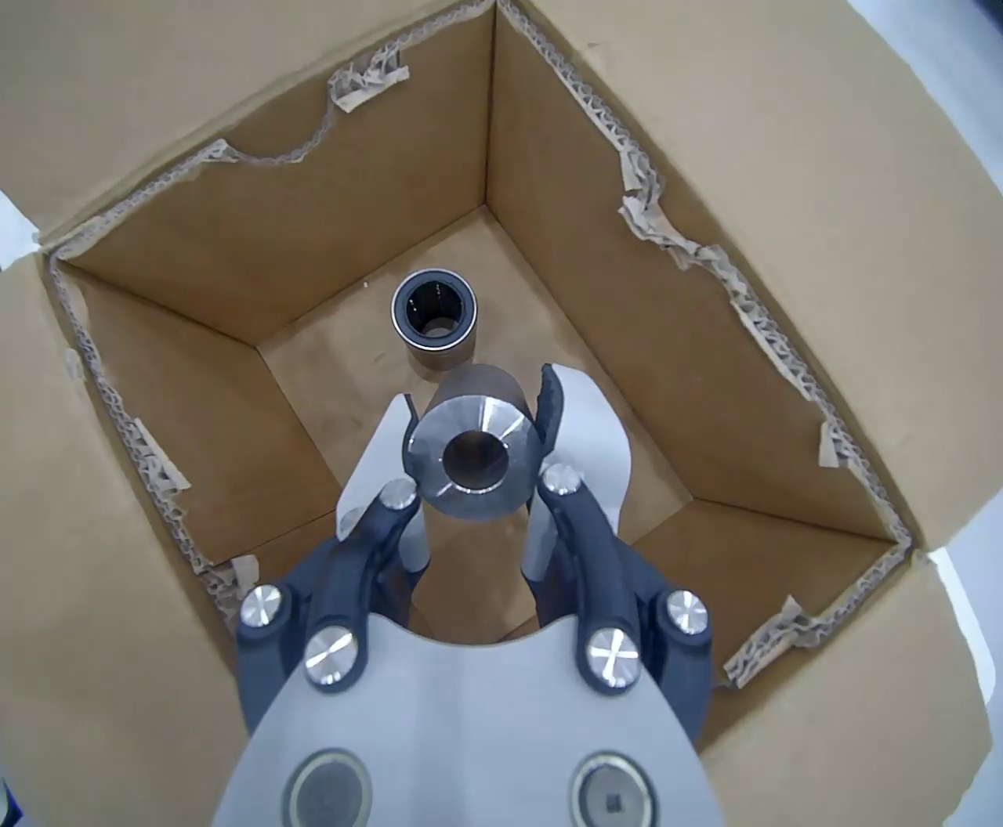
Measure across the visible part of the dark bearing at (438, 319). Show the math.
Real span ~ 5.0 cm
Endpoints: (392, 319), (476, 319)
Apparent span = 476 - 392 = 84 px
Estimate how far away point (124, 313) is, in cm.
16.3
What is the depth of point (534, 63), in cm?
15.9
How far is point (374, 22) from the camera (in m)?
0.145
